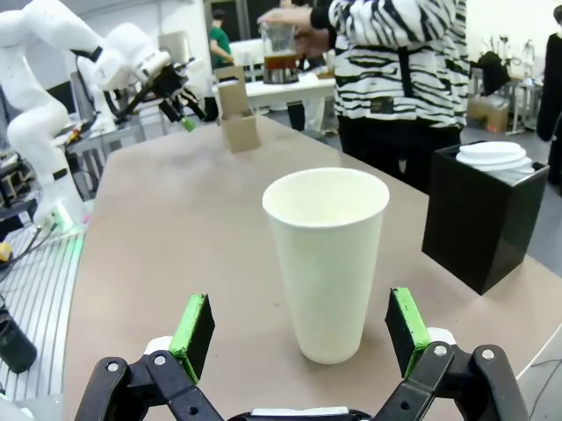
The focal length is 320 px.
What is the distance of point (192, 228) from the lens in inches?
20.47

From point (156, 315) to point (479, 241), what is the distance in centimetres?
37.7

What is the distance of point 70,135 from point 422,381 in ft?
8.908

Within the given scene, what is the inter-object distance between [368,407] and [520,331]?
0.188 m

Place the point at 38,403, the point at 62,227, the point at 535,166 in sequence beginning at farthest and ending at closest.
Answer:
the point at 62,227 > the point at 38,403 > the point at 535,166

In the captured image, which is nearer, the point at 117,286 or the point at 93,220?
the point at 117,286

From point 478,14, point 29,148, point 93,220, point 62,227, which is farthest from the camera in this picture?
point 478,14

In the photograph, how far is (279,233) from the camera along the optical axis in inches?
8.08

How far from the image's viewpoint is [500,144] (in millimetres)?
316

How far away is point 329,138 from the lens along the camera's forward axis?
3895 millimetres

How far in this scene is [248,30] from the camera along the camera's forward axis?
19.632 ft

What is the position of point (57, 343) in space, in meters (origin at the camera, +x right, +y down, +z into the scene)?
(-0.431, 0.243, 0.476)

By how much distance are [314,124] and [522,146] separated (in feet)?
9.029

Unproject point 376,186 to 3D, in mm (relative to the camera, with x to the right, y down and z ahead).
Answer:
(68, -23, 224)

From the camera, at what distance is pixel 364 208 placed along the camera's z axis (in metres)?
0.241

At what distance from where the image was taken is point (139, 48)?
653 millimetres

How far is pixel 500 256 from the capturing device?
11.49 inches

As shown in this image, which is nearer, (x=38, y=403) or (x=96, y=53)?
(x=38, y=403)

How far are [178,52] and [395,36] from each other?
6468mm

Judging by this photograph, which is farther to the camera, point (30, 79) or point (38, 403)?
point (30, 79)

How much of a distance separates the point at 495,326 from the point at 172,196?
0.611 meters

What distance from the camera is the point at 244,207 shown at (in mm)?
566

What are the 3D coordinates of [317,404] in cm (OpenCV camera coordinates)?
(3.1, 15.8, 23.8)
